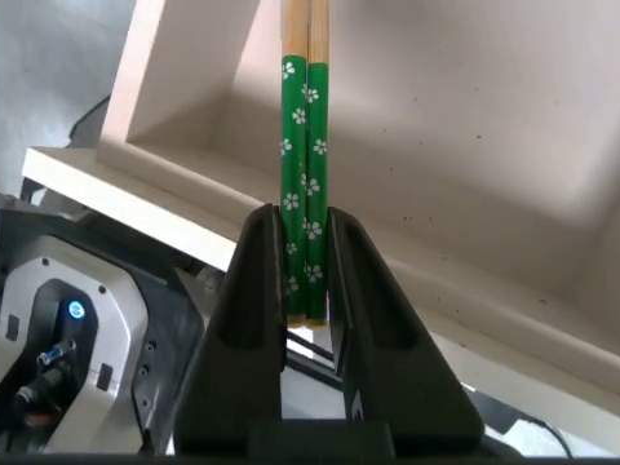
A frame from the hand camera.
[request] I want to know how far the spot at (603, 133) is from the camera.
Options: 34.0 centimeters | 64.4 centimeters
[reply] 34.0 centimeters
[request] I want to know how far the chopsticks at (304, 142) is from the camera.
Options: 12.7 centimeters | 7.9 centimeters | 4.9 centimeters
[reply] 12.7 centimeters
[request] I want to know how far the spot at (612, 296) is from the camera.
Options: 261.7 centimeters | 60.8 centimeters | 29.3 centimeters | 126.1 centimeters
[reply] 29.3 centimeters
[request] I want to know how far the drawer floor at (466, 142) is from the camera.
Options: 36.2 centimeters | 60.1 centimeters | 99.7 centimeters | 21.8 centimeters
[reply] 36.2 centimeters
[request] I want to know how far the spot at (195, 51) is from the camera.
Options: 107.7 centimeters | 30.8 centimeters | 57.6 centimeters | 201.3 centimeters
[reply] 30.8 centimeters
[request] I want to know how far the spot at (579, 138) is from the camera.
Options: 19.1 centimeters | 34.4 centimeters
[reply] 34.4 centimeters
